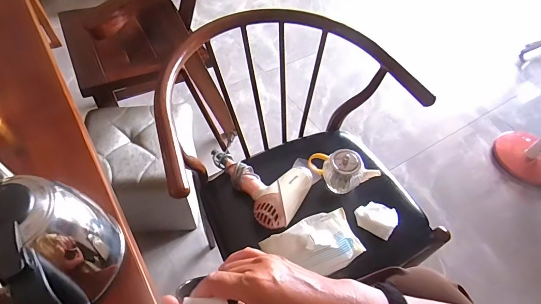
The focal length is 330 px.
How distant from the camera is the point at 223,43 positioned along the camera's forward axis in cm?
189.3

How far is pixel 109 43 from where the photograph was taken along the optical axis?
1105 mm

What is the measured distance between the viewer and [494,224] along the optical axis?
1472 millimetres

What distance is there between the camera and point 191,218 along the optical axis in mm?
1086

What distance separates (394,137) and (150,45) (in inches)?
44.56

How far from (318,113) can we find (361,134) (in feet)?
0.77

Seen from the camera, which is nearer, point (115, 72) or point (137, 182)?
point (137, 182)

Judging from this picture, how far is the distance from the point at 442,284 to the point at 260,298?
247 millimetres

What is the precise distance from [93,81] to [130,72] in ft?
0.37

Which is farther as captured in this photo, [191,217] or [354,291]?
[191,217]

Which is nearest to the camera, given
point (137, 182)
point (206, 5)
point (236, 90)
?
point (137, 182)

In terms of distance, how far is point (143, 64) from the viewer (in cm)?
109.9

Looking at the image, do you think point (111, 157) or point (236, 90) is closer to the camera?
point (111, 157)

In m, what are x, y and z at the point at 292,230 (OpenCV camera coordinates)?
(0.044, 0.153, 0.640)

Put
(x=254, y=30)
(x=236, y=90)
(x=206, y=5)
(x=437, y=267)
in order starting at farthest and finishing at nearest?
(x=206, y=5) > (x=254, y=30) > (x=236, y=90) > (x=437, y=267)

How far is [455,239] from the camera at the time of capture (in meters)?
1.23

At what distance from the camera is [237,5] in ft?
7.19

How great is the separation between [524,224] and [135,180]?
1565 mm

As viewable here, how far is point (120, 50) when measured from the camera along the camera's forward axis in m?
1.10

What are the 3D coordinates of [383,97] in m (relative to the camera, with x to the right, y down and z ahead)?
(0.578, -0.276, 1.681)

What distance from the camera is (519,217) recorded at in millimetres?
1412

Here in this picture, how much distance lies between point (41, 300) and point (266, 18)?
0.66 meters

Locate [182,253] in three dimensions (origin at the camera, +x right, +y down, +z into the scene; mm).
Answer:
(-299, 343, 1114)
